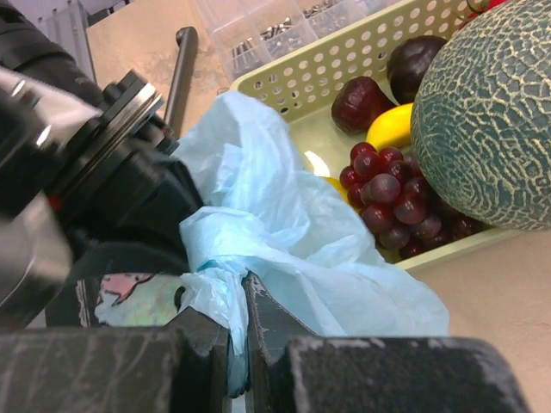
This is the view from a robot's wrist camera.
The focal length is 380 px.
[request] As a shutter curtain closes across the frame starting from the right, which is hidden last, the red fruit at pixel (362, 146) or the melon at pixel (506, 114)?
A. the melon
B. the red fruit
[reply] B
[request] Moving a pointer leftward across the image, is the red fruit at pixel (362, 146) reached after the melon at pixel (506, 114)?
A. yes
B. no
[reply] A
